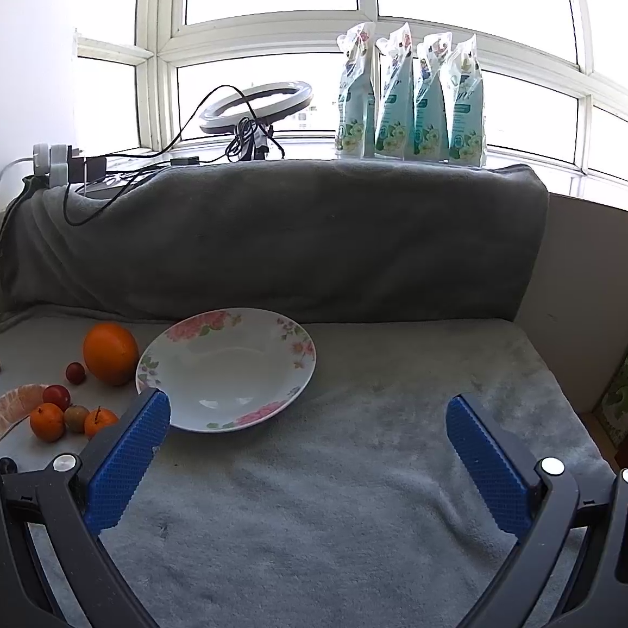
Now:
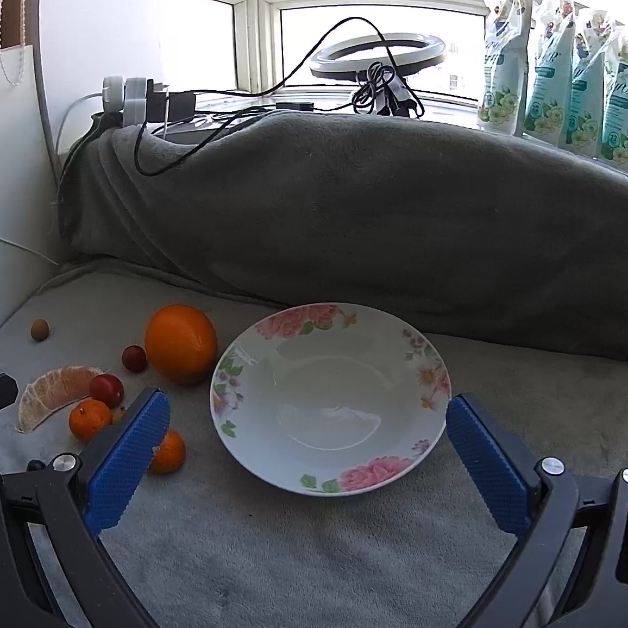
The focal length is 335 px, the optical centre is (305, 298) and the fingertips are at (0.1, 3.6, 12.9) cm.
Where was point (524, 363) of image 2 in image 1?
[388, 332]
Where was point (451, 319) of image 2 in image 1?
[322, 310]
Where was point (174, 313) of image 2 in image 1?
[103, 328]
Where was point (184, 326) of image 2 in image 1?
[112, 337]
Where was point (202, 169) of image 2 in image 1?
[115, 218]
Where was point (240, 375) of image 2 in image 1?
[157, 367]
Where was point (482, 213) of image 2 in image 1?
[323, 220]
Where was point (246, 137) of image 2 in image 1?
[145, 191]
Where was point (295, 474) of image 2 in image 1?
[203, 423]
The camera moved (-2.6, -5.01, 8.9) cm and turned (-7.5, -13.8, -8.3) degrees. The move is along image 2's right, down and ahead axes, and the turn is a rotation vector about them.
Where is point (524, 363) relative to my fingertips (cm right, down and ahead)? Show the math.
In image 1: (388, 332)
Lens distortion: too large to triangulate
Depth by eye ≈ 27.2 cm
Right of the camera ≈ 21.3 cm
Down from the camera ≈ 6.4 cm
Offset = (right, down, depth) - fingertips = (21.3, 6.4, 27.2) - (0.1, 3.6, 12.9) = (21.2, 2.8, 14.3) cm
Between the fingers? no
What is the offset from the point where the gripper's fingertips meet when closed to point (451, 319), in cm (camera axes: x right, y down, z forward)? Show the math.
In image 1: (322, 310)
Lens distortion: too large to triangulate
Depth by eye ≈ 30.7 cm
Right of the camera ≈ 14.3 cm
Down from the camera ≈ 2.1 cm
Offset = (right, down, depth) - fingertips = (14.3, 2.1, 30.7) - (0.1, 3.6, 12.9) = (14.2, -1.5, 17.8) cm
Between the fingers? no
